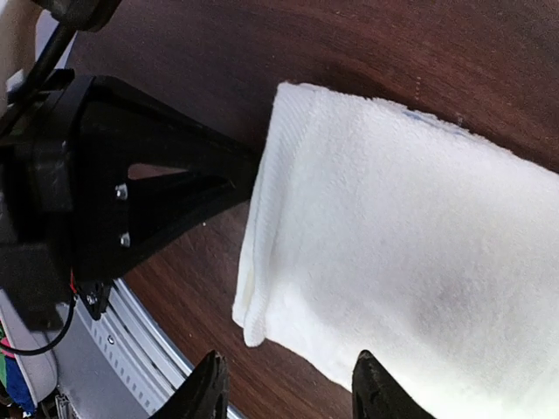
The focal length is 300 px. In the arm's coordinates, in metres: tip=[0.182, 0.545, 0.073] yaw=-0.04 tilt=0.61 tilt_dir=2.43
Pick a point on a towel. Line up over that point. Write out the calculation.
Towel: at (400, 242)
Going straight down, the gripper lands at: (332, 321)
Error right in the picture: about 0.028 m
Error up in the picture: about 0.039 m
Picture right, in the arm's axes = (cos(yaw), sin(yaw)) = (cos(-0.04), sin(-0.04)) = (0.999, -0.040)
Picture up, in the arm's axes = (-sin(yaw), cos(yaw)) = (0.040, 0.999)
Move = error right * picture right + error up * picture up = 0.028 * (0.999, -0.040) + 0.039 * (0.040, 0.999) = (0.030, 0.038) m
Target = tip + move = (0.182, 0.545) + (0.030, 0.038) = (0.212, 0.583) m
Length of the move = sqrt(0.030^2 + 0.038^2) = 0.048 m
Lined up before moving (within 0.02 m)? 0.048 >= 0.02, so no
